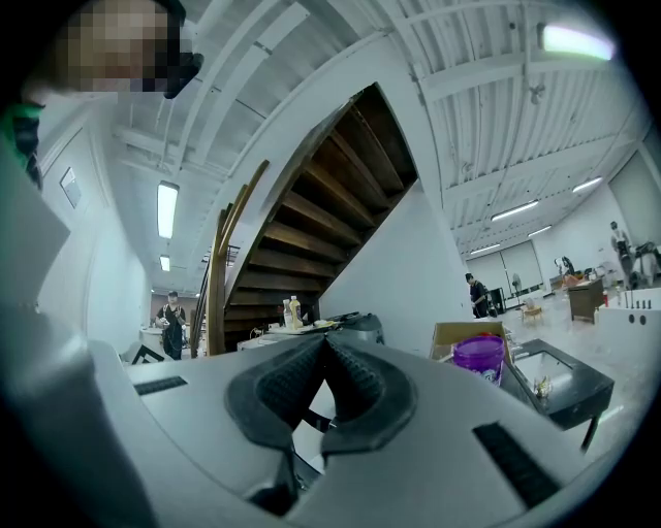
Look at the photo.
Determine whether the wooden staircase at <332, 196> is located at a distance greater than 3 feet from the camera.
Yes.

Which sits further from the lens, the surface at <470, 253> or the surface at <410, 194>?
The surface at <470, 253>.

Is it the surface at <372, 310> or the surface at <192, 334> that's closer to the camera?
The surface at <372, 310>.

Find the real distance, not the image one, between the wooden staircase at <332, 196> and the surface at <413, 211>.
About 3.4 feet.

